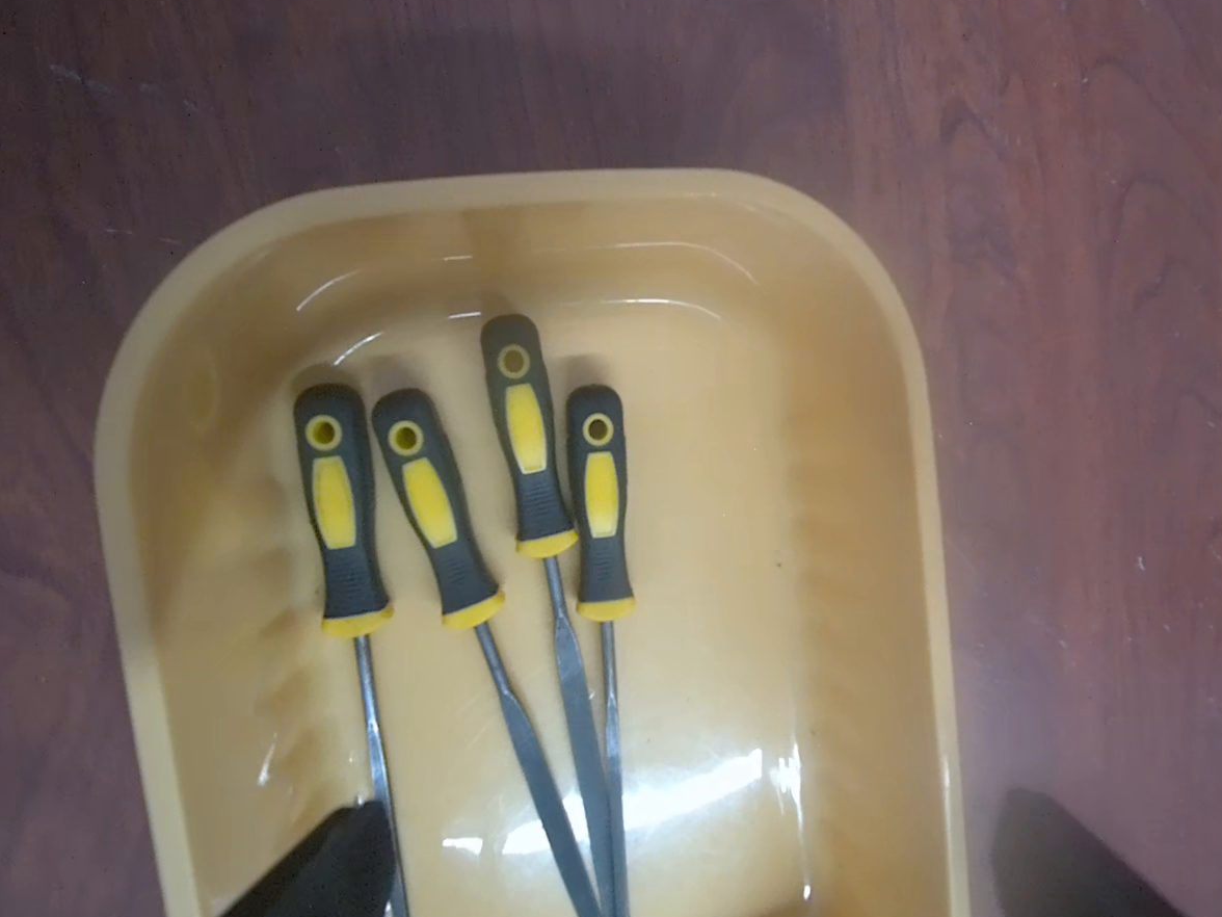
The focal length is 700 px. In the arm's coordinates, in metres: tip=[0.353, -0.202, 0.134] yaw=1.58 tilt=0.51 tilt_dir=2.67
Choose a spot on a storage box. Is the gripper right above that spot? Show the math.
Storage box: pixel (932, 541)
Going straight down, the gripper lands at: (604, 606)
Offset right in the picture ≈ 0.070 m
Offset up in the picture ≈ 0.024 m
Picture right, in the arm's axes = (cos(yaw), sin(yaw)) = (cos(1.58), sin(1.58)) = (-0.009, 1.000)
Picture up, in the arm's axes = (-sin(yaw), cos(yaw)) = (-1.000, -0.009)
Move = offset right × picture right + offset up × picture up = 0.070 × (-0.009, 1.000) + 0.024 × (-1.000, -0.009) = (-0.025, 0.070) m
Target = tip + move = (0.353, -0.202) + (-0.025, 0.070) = (0.328, -0.132) m
Length of the move = √((-0.025)² + 0.070²) = 0.074 m
Lined up (within 0.02 m)? 0.074 ≥ 0.02, so no
